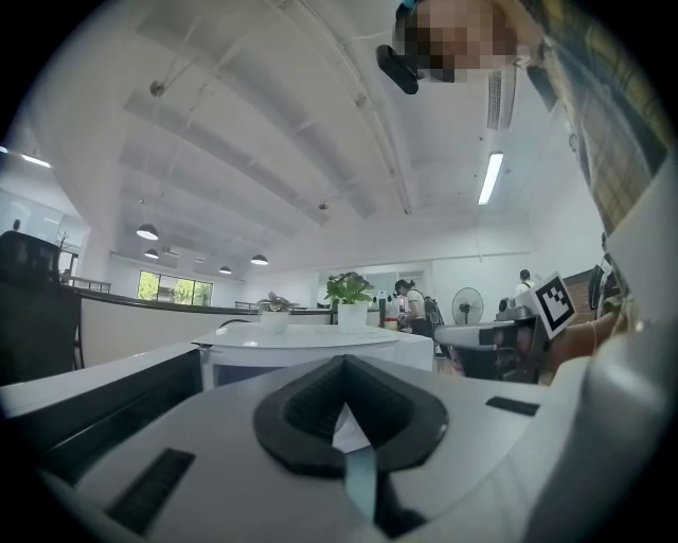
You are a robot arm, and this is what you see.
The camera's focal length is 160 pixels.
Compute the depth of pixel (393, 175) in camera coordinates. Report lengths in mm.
It's 2559 mm away.
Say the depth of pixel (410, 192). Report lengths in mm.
The depth is 3004 mm.
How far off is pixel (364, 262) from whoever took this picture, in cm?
The depth is 402.7 cm.
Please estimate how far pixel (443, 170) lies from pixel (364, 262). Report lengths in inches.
roughly 105.0 in
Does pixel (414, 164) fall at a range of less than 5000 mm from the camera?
yes
